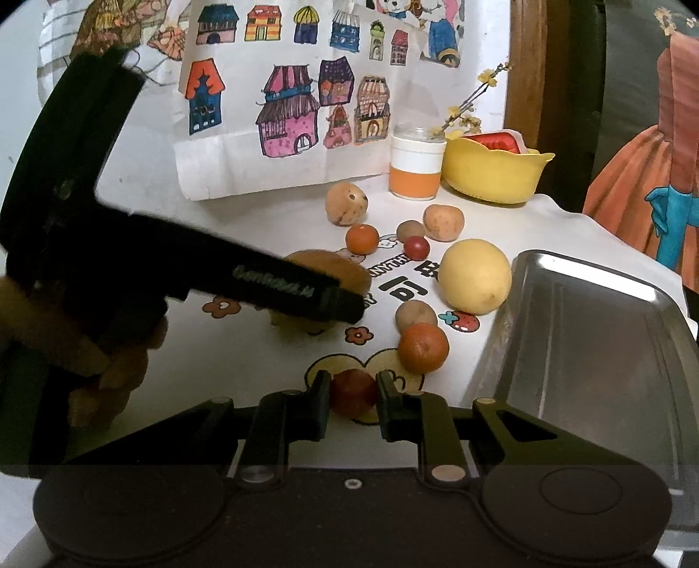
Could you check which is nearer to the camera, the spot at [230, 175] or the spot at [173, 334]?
The spot at [173, 334].
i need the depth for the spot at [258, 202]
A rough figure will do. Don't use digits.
Thirty-six centimetres.
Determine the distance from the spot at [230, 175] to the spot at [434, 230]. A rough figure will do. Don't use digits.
Twenty-three centimetres.
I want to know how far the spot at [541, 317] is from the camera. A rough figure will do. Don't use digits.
Twenty-four centimetres.
